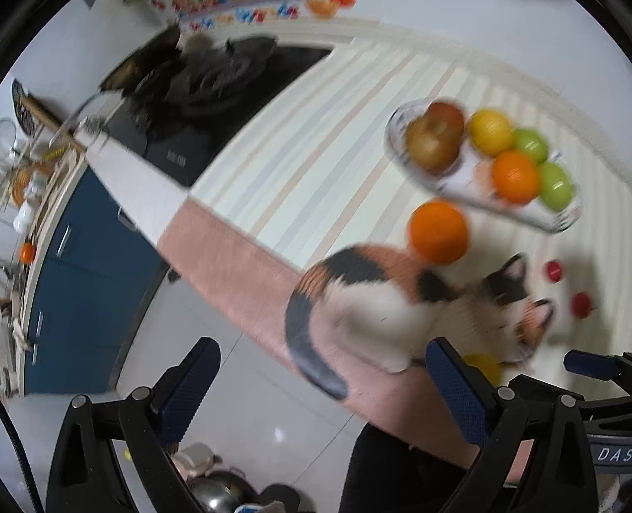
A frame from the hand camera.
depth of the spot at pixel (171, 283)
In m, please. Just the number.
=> 1.225
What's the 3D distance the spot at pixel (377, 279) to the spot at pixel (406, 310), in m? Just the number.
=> 0.043
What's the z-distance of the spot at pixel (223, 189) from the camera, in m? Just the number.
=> 0.326
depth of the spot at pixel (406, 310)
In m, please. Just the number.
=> 0.233
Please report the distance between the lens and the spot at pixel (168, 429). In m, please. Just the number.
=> 0.058
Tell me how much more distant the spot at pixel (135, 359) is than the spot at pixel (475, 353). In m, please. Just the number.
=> 0.943
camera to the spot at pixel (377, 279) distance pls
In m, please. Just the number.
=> 0.248
